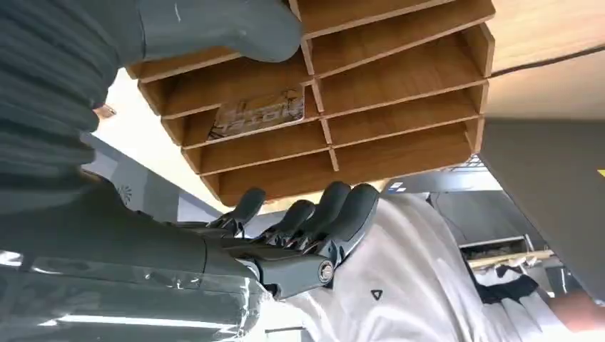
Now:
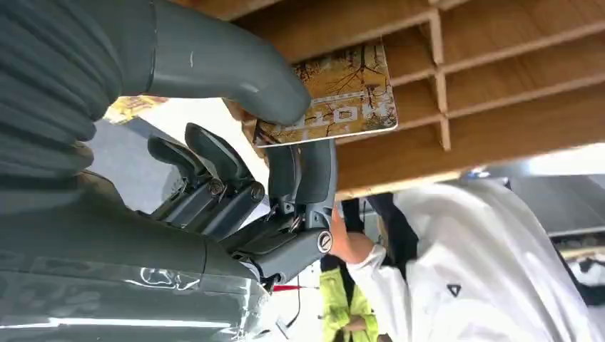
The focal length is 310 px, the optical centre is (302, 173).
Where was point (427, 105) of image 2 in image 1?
[317, 139]
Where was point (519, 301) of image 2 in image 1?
[429, 301]
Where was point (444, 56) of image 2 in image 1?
[324, 107]
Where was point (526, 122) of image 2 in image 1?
[390, 155]
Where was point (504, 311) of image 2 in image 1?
[417, 310]
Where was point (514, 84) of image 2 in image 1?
[376, 128]
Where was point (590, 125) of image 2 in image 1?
[428, 159]
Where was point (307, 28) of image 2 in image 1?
[226, 78]
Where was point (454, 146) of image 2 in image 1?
[341, 168]
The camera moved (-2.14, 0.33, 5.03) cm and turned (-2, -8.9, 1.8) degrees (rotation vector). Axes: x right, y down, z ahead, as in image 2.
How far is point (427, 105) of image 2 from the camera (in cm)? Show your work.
Match in image 1: (317, 139)
Lens distortion: small
Corrected for the turn = (317, 139) rotated by (2, 8.9, -1.8) degrees = (365, 126)
Shift in x = 365 - 427 = -62 px
Pixels from centre = 365 - 302 = 63 px
Depth = (focal length × move right - pixels from centre × move ahead) / shift = (310 × (-2.14) - 63 × 5.03) / (-62) = (-663.4 - 316.89) / (-62) = -980.29 / (-62) = 15.8 cm
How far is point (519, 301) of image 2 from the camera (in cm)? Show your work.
Match in image 1: (429, 301)
Lens distortion: small
Corrected for the turn = (429, 301) rotated by (2, 8.9, -1.8) degrees = (491, 293)
Shift in x = 491 - 519 = -28 px
Pixels from centre = 491 - 302 = 189 px
Depth = (focal length × move right - pixels from centre × move ahead) / shift = (310 × (-2.14) - 189 × 5.03) / (-28) = (-663.4 - 950.67) / (-28) = -1614.07 / (-28) = 57.6 cm
